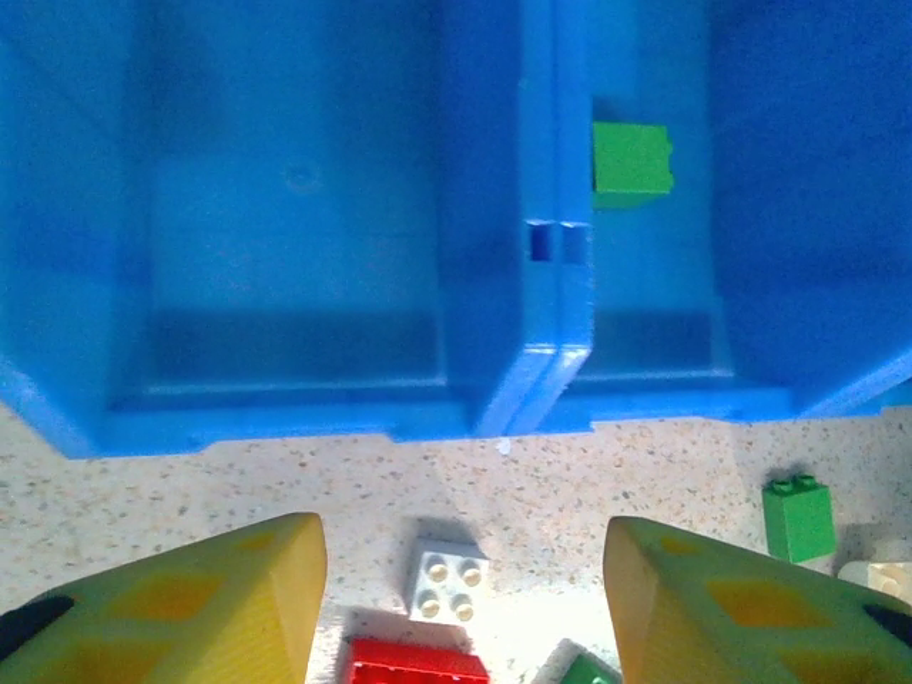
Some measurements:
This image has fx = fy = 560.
1. In this wrist-cam shot, should you move up or down to point straight at the green brick at x=631, y=158? Answer in a sentence.
That's a move up.
2. From the camera, how far is the green brick at x=631, y=158? Give it in cm. Answer in a sentence.
It's roughly 25.4 centimeters from the lens.
3. Checking alignment with the green brick at x=631, y=158: does the arm go left or right? Tell me briefly.
Right.
